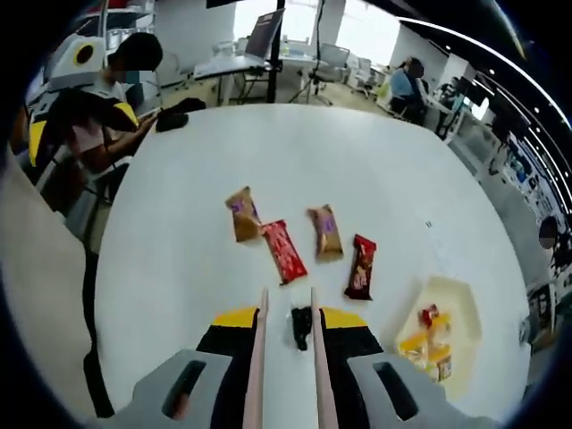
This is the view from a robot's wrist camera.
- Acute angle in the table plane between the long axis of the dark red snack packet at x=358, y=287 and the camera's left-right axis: 71°
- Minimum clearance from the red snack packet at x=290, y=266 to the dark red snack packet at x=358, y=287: 2 inches
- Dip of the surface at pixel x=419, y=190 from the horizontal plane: 0°
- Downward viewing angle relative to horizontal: 53°
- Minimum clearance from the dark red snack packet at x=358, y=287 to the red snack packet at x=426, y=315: 3 inches
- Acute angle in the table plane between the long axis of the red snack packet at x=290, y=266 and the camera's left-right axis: 68°
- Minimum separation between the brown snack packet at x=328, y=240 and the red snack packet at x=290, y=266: 1 inch
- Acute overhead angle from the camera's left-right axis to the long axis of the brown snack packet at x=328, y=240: 83°
